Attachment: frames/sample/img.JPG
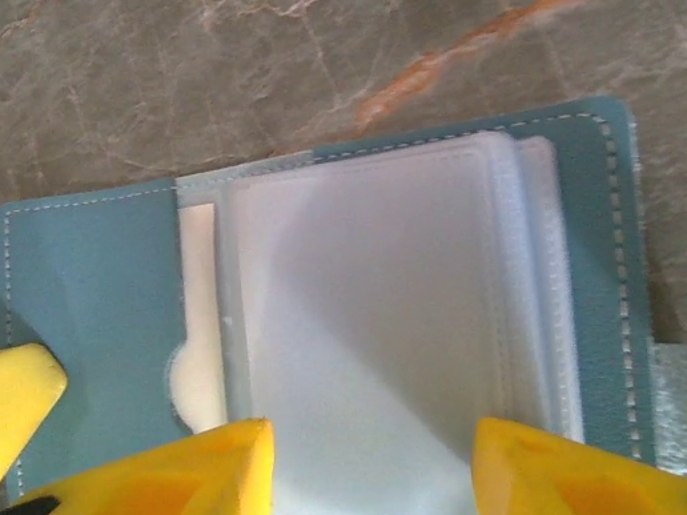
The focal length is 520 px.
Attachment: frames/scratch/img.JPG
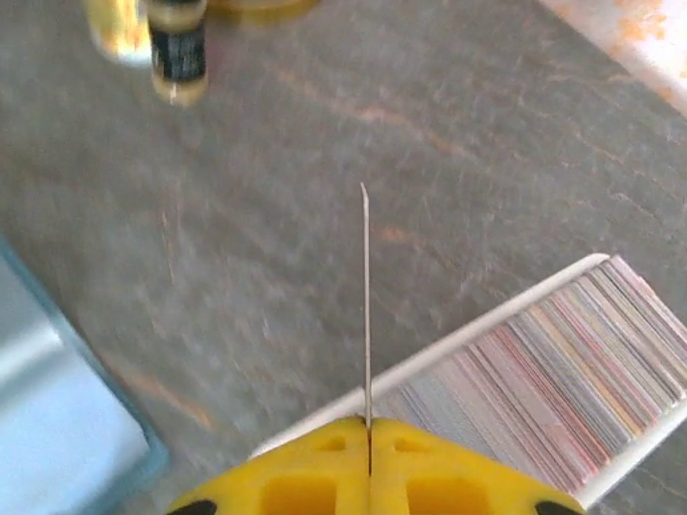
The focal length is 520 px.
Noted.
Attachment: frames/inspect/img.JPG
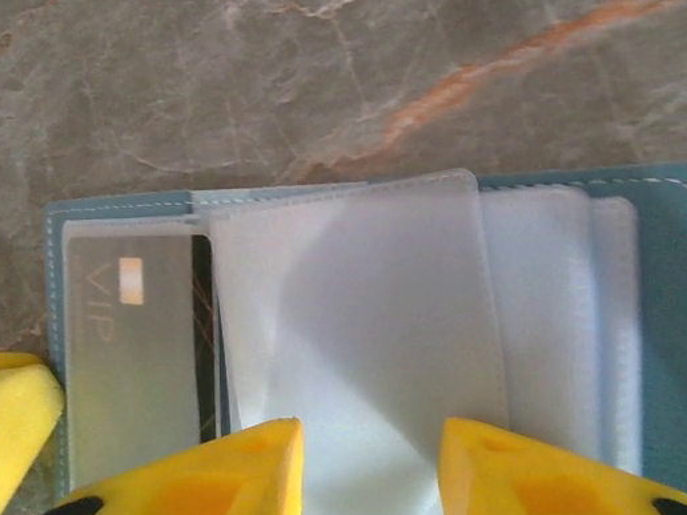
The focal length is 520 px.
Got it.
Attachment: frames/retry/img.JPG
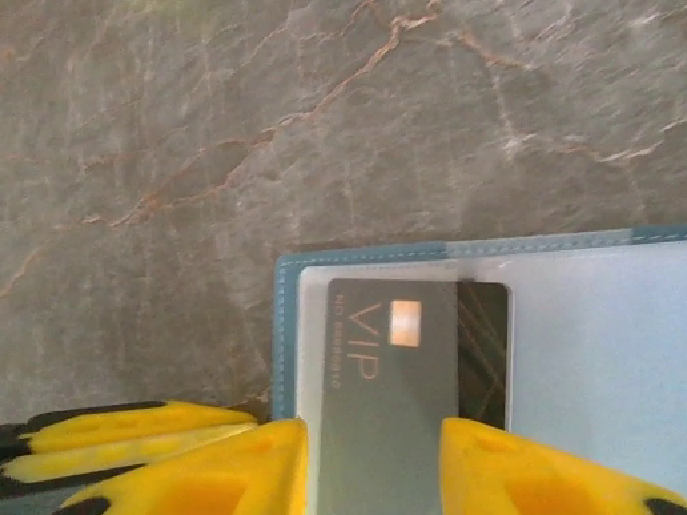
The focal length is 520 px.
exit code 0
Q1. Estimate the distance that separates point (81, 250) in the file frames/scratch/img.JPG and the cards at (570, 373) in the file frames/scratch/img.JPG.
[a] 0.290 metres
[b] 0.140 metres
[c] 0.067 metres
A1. [a]

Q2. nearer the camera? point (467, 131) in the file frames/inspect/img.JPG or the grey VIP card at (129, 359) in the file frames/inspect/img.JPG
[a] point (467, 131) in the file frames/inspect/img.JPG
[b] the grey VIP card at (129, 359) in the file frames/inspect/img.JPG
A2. [a]

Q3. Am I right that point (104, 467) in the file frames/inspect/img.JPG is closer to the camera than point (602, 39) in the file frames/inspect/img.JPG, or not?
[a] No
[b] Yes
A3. [a]

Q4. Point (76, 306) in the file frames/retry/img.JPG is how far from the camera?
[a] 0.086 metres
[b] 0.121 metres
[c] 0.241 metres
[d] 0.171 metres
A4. [c]

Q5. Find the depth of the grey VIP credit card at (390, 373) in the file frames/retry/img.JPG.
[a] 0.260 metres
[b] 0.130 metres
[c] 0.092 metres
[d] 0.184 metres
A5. [b]

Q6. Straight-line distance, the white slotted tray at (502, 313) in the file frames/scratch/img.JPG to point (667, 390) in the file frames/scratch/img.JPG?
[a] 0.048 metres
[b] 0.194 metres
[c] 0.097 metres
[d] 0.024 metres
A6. [c]

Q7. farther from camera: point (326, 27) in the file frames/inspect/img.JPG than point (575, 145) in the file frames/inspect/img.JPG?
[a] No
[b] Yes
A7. [b]

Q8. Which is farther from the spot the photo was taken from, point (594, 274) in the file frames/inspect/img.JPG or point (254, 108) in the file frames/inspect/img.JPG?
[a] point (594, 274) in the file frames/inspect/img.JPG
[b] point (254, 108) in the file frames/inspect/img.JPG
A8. [b]

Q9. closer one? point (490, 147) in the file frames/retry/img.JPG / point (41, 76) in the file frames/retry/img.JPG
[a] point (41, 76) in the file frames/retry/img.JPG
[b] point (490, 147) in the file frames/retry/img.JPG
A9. [b]

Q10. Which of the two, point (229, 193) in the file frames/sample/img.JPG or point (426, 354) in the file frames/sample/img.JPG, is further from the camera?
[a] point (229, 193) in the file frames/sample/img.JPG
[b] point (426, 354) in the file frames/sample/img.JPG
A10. [a]

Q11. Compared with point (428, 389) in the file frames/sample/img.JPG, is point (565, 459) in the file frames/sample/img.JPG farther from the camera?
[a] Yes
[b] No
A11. [b]

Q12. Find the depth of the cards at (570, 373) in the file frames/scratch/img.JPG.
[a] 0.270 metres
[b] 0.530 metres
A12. [a]

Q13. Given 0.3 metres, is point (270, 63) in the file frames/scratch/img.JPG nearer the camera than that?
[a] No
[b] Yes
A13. [a]

